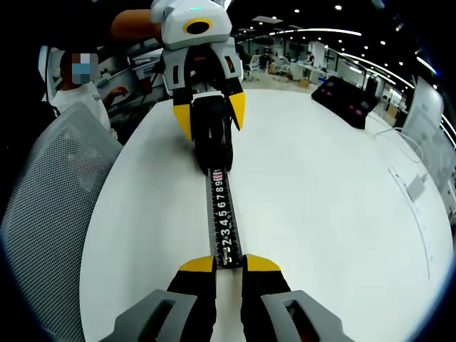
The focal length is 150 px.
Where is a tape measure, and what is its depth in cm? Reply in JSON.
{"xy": [226, 252], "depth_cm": 11.7}
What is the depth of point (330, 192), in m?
0.162
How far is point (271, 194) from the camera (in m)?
0.170
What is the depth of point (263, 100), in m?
0.386
